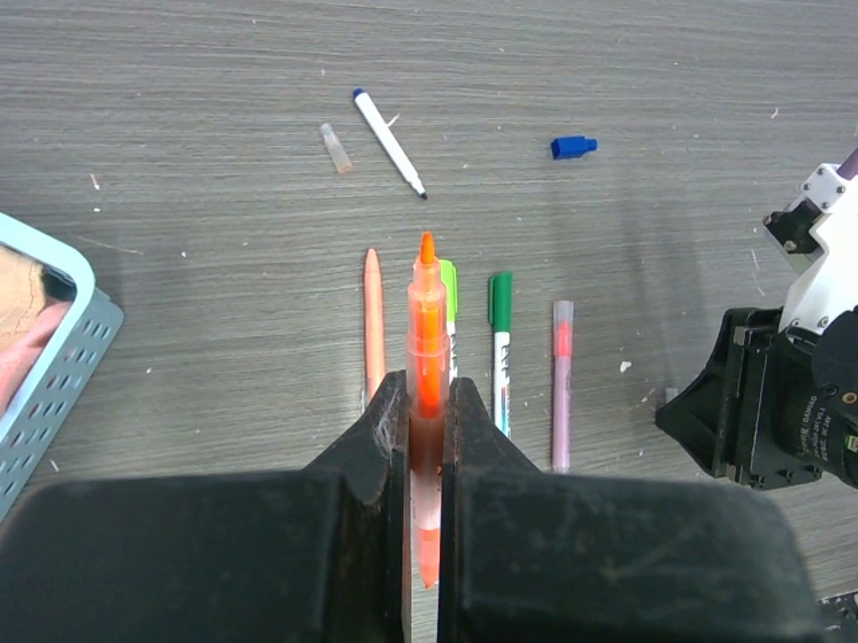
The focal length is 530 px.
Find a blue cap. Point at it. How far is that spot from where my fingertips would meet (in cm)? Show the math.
Where the fingertips would meet: pixel (421, 383), depth: about 14.9 cm
Blue cap: pixel (573, 146), depth: about 38.3 cm
Ahead = object depth - fingertip depth = 38.3 - 14.9 = 23.4 cm
Right of the fingertips: about 10.7 cm
Down from the fingertips: about -14.7 cm
Straight-line distance = sqrt(ahead^2 + right^2 + down^2) = sqrt(23.4^2 + 10.7^2 + (-14.7)^2) = 29.6 cm
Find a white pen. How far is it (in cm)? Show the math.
Pixel: (365, 103)
Opposite edges: (356, 90), (425, 199)
Apparent size = sqrt((425 - 356)^2 + (199 - 90)^2) = 129 px
Real size: about 8.7 cm
Distance = focal length * real size / apparent size = 530 * 8.7 / 129 = 35.7 cm
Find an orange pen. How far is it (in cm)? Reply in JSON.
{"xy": [426, 344], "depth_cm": 10.7}
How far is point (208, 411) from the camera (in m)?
0.31
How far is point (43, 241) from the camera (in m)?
0.23
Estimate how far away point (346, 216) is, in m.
0.35
